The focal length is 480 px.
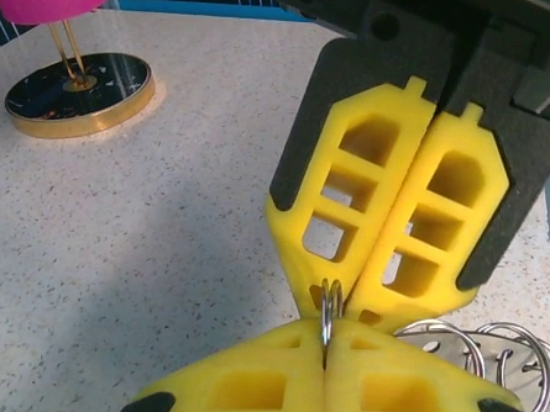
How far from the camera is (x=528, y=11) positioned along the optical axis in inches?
3.53

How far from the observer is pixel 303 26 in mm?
660

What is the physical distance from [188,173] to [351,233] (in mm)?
353

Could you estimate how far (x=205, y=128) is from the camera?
0.493 meters

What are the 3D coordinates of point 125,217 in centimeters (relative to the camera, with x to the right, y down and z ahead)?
(-12.2, 0.9, 40.9)

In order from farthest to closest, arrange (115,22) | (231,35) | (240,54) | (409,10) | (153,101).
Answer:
1. (115,22)
2. (231,35)
3. (240,54)
4. (153,101)
5. (409,10)

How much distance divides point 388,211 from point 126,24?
0.717 meters

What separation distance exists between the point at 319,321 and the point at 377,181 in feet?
0.101

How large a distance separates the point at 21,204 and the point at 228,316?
228 mm

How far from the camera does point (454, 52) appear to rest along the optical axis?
0.095 m

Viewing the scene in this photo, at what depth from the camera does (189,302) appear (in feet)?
1.115

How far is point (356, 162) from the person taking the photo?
0.325 feet

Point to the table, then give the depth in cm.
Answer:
(72,244), 39.2 cm

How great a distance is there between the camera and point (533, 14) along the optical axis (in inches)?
3.53

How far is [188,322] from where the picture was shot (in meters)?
0.328

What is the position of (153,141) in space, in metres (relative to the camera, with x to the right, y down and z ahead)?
(-0.119, -0.065, 0.485)

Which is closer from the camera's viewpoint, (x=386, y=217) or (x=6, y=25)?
(x=386, y=217)

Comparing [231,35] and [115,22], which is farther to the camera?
[115,22]
